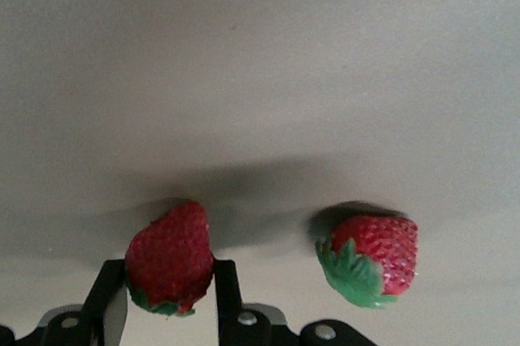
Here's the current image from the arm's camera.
- camera range to the strawberry at pixel x=169, y=260 (cm): 14
- required jaw opening for the strawberry at pixel x=169, y=260 (cm): 3
